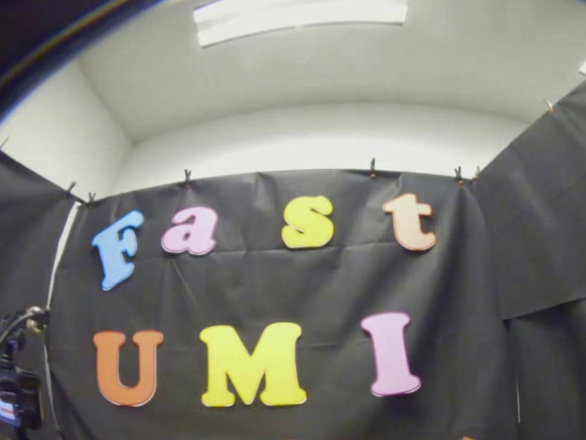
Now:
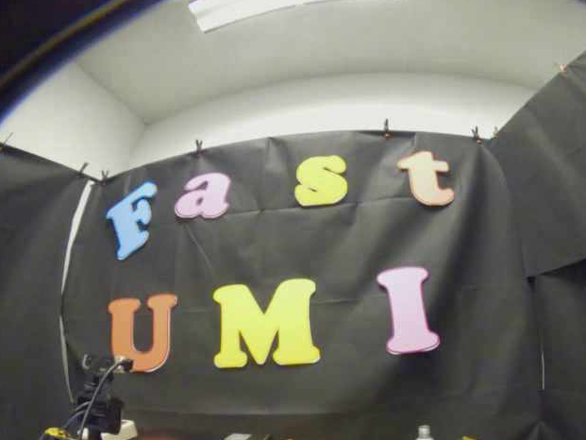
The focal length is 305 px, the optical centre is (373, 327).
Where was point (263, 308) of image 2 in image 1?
[250, 350]
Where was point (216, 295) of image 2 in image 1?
[203, 334]
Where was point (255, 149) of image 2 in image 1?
[243, 184]
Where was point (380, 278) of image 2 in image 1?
[364, 323]
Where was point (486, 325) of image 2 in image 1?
[464, 366]
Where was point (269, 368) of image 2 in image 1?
[256, 408]
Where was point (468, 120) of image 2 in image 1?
[453, 157]
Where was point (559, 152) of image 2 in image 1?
[539, 198]
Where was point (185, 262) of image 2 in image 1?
[171, 299]
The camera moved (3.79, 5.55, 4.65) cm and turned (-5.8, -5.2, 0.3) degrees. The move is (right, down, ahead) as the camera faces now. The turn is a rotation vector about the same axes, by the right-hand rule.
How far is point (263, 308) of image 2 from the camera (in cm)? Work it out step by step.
Match in image 1: (250, 350)
Lens distortion: too large to triangulate
Depth ≈ 93.7 cm
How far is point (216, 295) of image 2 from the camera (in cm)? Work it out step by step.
Match in image 1: (203, 334)
Lens distortion: too large to triangulate
Depth ≈ 92.3 cm
